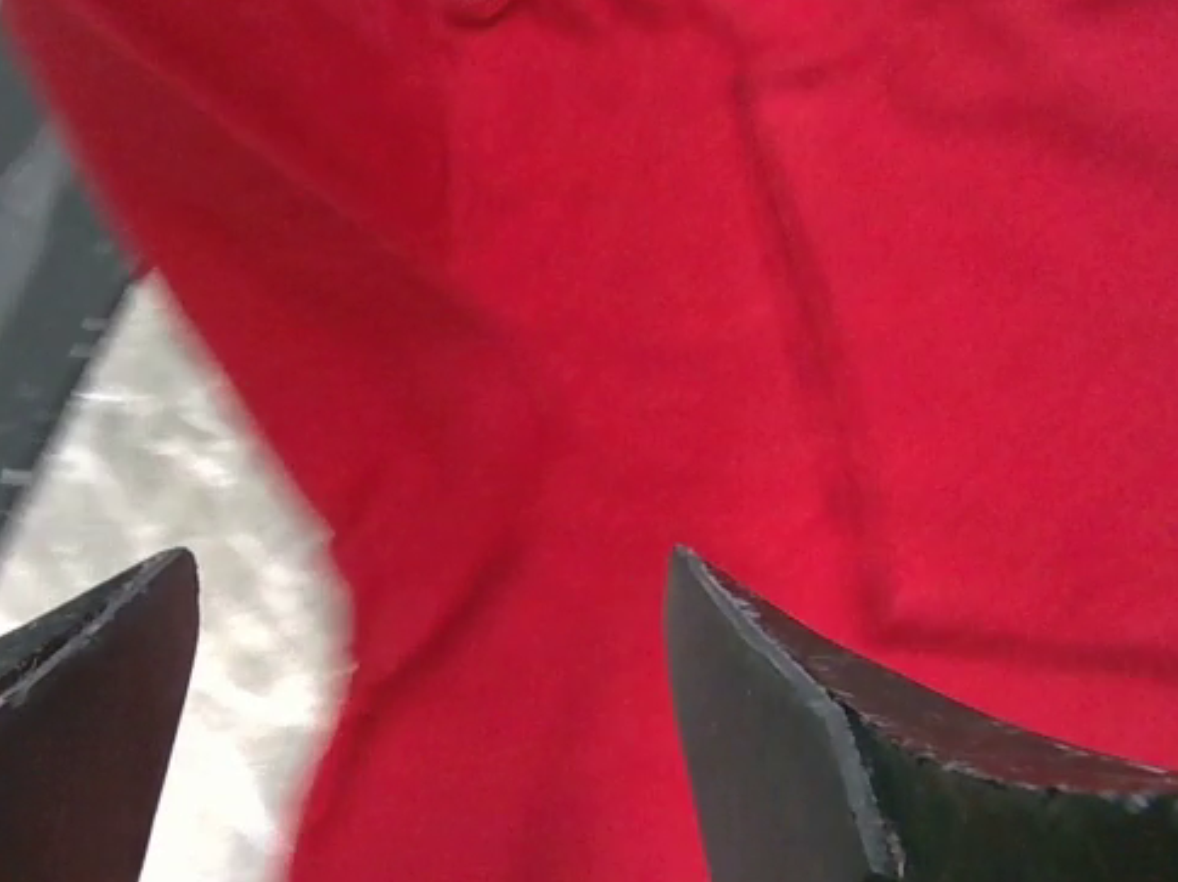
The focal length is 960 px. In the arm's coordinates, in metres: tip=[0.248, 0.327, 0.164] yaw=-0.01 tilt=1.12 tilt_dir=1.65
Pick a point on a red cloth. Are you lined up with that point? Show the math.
Red cloth: pixel (776, 244)
Going straight down, the gripper lands at: (542, 631)
Offset right in the picture ≈ 0.076 m
Offset up in the picture ≈ 0.119 m
Picture right, in the arm's axes = (cos(yaw), sin(yaw)) = (cos(-0.01), sin(-0.01)) = (1.000, -0.010)
Picture up, in the arm's axes = (-sin(yaw), cos(yaw)) = (0.010, 1.000)
Move = offset right · picture right + offset up · picture up = 0.076 · (1.000, -0.010) + 0.119 · (0.010, 1.000) = (0.077, 0.118) m
New position = tip + move = (0.248, 0.327) + (0.077, 0.118) = (0.325, 0.445) m
Length of the move = √(0.077² + 0.118²) = 0.141 m
Lined up (within 0.02 m)? 0.141 ≥ 0.02, so no
